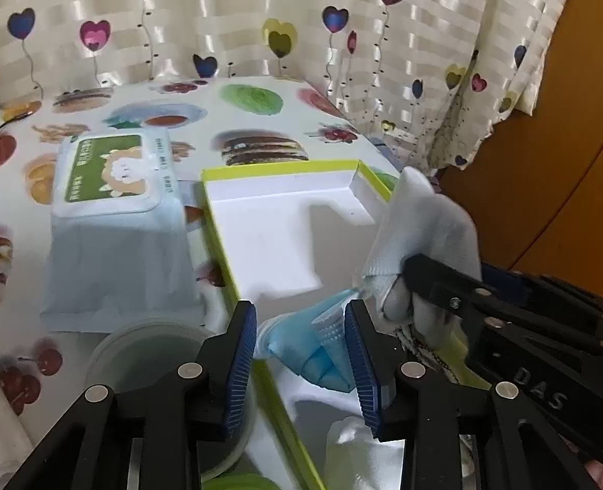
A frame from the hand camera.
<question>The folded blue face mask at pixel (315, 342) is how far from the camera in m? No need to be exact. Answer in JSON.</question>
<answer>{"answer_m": 0.14}</answer>
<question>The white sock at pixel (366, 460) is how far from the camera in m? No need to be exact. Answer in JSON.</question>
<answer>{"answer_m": 0.11}</answer>
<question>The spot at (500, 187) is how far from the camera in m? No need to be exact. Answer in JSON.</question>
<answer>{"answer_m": 0.80}</answer>
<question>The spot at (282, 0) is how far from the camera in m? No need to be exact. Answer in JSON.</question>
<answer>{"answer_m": 0.41}</answer>
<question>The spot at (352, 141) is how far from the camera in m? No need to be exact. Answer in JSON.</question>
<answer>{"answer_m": 0.38}</answer>
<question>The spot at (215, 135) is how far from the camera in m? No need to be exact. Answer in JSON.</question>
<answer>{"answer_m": 0.33}</answer>
